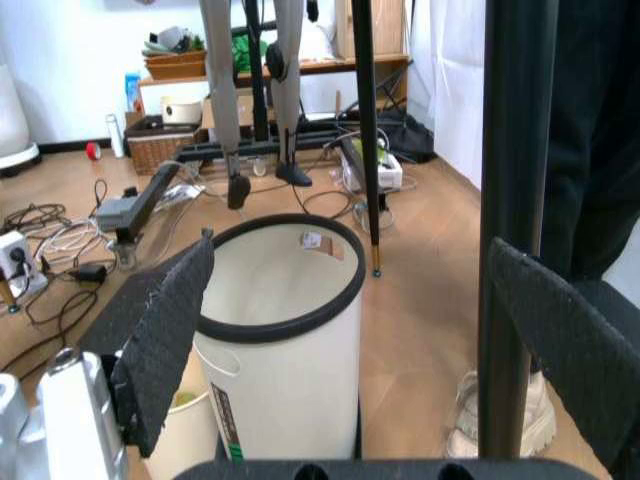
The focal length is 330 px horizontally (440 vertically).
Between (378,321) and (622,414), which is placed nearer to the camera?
(622,414)

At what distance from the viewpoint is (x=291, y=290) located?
530 millimetres

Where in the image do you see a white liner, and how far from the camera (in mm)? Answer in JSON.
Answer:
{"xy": [280, 345], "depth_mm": 313}

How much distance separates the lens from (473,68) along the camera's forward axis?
1.447 m

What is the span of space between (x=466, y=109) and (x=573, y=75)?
3.544 feet

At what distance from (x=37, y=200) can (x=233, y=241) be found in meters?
2.030

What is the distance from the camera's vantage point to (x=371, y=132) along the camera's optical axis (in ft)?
3.091

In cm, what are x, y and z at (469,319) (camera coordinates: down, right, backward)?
(17.3, 45.3, -96.7)

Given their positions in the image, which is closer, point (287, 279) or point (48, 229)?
point (287, 279)

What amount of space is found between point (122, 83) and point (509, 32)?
273.4cm

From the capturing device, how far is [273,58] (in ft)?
3.697

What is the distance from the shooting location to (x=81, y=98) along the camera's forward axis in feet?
7.739

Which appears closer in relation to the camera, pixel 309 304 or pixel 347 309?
pixel 347 309

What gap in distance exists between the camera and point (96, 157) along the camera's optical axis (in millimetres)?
2330

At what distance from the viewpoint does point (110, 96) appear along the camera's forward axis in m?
2.369

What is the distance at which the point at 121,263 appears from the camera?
1.245 meters

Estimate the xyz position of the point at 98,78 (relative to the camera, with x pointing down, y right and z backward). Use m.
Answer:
(-0.890, -1.595, -2.327)

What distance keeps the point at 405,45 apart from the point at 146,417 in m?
2.396
